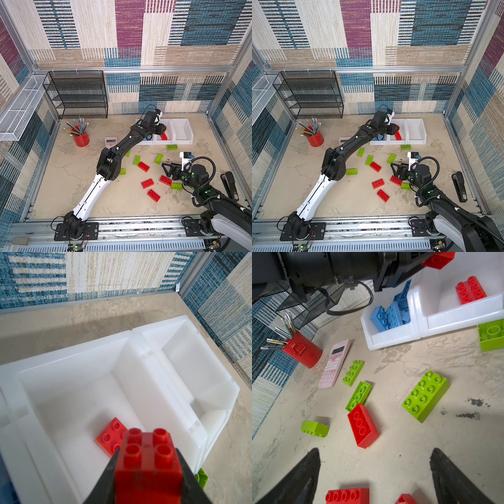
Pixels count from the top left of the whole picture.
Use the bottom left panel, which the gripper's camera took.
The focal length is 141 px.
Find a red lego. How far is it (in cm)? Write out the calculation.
Location: (149, 470)
Endpoints: (116, 466), (180, 466)
Span in the image = 180 − 116 = 64 px
Actual span ≈ 3.2 cm
Depth = focal length × actual span / span in the image = 141 × 3.2 / 64 = 7.1 cm
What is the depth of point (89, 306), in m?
0.257
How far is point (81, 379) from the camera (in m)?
0.169
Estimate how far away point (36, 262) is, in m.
0.196
